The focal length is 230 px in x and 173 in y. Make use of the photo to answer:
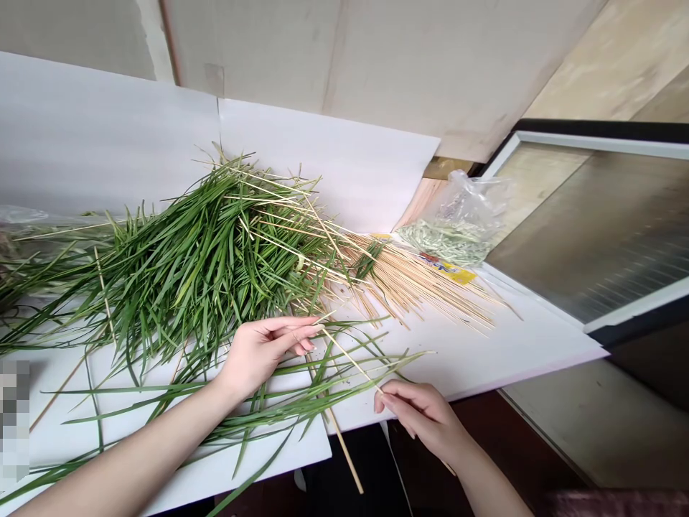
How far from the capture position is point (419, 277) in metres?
0.564

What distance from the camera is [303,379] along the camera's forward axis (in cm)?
28.8

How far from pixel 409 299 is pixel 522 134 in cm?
59.4

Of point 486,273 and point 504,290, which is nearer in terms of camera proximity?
point 504,290

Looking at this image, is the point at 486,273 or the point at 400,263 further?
the point at 486,273

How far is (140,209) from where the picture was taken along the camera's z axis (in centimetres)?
41.6

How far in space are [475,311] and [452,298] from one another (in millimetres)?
53

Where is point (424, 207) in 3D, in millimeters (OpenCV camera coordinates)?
(250, -219, 778)

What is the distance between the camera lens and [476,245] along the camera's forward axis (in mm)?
694

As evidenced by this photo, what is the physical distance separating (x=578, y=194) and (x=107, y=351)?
3.213 feet

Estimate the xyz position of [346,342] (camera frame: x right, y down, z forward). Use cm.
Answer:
(0.1, 17.7, 36.0)

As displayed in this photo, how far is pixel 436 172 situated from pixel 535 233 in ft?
1.167

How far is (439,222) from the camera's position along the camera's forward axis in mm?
673

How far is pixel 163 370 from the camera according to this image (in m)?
0.255

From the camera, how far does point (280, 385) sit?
0.894ft

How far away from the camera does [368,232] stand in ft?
2.541

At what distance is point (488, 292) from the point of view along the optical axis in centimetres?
58.5

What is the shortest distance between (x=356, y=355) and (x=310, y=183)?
42.4cm

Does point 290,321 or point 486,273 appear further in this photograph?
point 486,273

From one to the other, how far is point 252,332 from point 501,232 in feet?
2.388

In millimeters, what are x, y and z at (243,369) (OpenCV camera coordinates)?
(-102, 148, 215)
